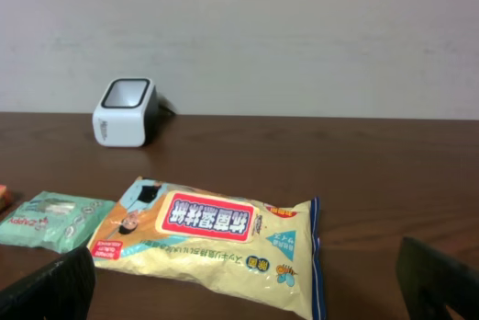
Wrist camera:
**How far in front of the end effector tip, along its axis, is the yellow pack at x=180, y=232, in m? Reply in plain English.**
The fingertips would draw even with the yellow pack at x=180, y=232 after a forward move of 0.147m.

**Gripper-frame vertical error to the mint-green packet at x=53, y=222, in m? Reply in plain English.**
The gripper's vertical error to the mint-green packet at x=53, y=222, expressed in its own frame, is 0.113m down.

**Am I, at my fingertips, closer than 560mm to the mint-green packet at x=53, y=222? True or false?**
true

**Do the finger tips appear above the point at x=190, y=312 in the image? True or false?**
True.

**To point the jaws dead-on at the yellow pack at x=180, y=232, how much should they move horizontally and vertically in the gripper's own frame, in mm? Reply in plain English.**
To line the gripper up with the yellow pack at x=180, y=232 in its own frame, it should move 53mm to the left and 100mm down.

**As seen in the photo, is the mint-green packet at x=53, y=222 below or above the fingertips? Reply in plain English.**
The mint-green packet at x=53, y=222 appears above the fingertips in the photo.

